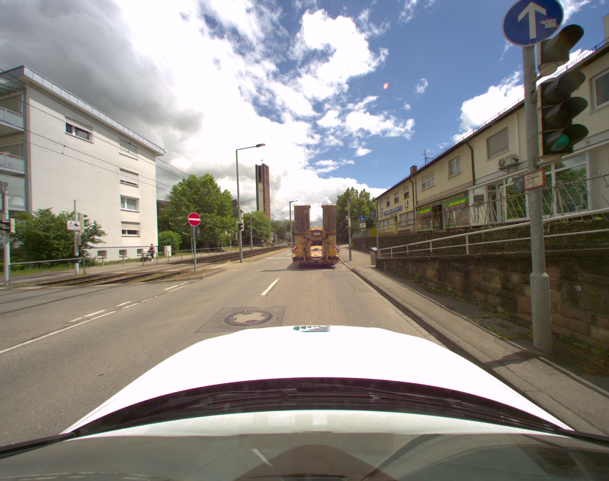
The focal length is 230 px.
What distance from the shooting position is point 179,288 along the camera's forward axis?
7865 millimetres

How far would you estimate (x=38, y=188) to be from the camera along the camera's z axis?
16.7 m

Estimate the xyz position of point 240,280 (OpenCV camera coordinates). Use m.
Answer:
(-2.74, 1.64, 9.11)

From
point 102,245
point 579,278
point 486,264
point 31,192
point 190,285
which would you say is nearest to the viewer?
point 579,278

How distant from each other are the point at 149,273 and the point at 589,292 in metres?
14.9

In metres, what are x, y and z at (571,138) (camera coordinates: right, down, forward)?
(2.74, -1.03, 2.37)

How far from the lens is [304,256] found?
12.1 m

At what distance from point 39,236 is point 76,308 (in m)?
15.8

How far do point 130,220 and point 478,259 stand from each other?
94.7ft

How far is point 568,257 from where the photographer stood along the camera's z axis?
9.58 ft

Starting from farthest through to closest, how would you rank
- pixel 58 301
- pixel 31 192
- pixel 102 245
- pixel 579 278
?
pixel 102 245 → pixel 31 192 → pixel 58 301 → pixel 579 278

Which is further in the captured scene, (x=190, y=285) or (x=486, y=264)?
(x=190, y=285)

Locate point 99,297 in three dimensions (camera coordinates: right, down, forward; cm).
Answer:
(-603, 167, 658)

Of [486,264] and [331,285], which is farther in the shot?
[331,285]

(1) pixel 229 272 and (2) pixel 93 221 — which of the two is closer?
(1) pixel 229 272

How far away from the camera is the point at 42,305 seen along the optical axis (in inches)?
229

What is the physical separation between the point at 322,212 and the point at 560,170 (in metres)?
10.6

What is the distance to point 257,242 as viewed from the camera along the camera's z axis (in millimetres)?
71222

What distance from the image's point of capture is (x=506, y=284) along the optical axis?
3.69 m

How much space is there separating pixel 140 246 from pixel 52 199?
801 cm

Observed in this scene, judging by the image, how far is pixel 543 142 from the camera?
255 cm

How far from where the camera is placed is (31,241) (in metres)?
14.6

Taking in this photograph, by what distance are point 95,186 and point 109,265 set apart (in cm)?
810
